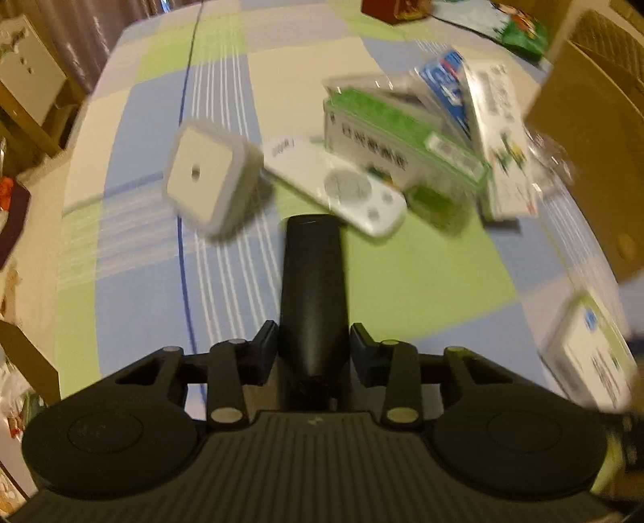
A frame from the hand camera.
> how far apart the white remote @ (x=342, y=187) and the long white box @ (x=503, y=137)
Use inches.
4.9 in
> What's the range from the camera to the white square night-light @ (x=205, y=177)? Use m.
0.166 m
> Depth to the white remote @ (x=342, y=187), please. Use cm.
19.4 cm
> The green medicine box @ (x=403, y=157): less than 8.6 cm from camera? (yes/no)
no
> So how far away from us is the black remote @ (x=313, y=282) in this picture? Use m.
0.153 m
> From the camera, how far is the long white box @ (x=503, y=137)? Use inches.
6.7 in
